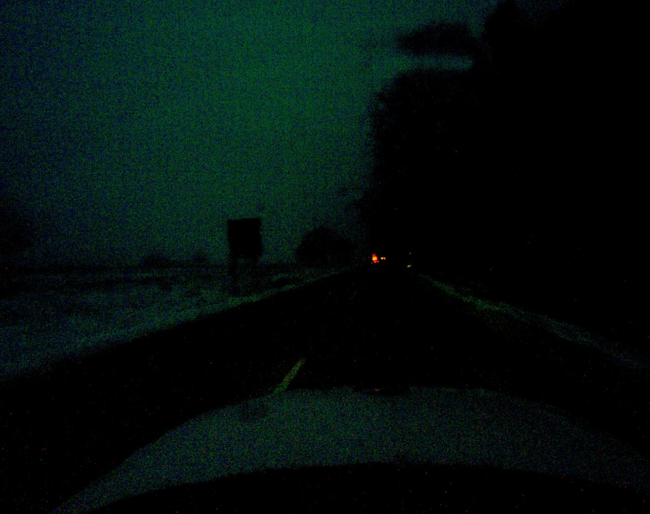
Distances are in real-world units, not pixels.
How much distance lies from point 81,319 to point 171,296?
571 cm

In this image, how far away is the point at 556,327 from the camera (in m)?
6.52

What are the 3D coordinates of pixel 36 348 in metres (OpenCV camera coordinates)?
(-5.90, 1.87, 8.30)

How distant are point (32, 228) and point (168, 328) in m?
10.7

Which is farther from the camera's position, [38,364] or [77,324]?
[77,324]

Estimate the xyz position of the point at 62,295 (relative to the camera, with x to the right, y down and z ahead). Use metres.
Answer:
(-10.60, 1.55, 16.26)

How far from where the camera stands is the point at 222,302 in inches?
564

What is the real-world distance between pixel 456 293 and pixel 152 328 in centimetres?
981

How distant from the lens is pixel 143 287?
2125 cm

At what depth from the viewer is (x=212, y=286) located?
22.0 meters

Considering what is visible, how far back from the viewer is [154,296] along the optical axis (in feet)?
53.4

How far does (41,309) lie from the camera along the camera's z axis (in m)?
12.5

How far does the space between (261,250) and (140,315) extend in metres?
7.44

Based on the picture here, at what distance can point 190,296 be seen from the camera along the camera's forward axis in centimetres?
1644

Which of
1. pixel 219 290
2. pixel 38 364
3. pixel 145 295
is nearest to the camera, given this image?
pixel 38 364

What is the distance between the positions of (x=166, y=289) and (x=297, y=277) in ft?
52.2

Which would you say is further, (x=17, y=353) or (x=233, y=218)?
(x=233, y=218)

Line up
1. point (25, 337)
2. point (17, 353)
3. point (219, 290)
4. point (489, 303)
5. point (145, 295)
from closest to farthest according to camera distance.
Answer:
1. point (17, 353)
2. point (25, 337)
3. point (489, 303)
4. point (145, 295)
5. point (219, 290)

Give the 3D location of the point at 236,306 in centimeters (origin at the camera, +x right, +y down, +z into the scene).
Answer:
(-283, 162, 1231)

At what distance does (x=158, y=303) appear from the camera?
549 inches

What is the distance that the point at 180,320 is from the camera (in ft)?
31.2

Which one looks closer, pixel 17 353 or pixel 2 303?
pixel 17 353

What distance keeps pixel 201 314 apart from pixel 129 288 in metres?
12.5
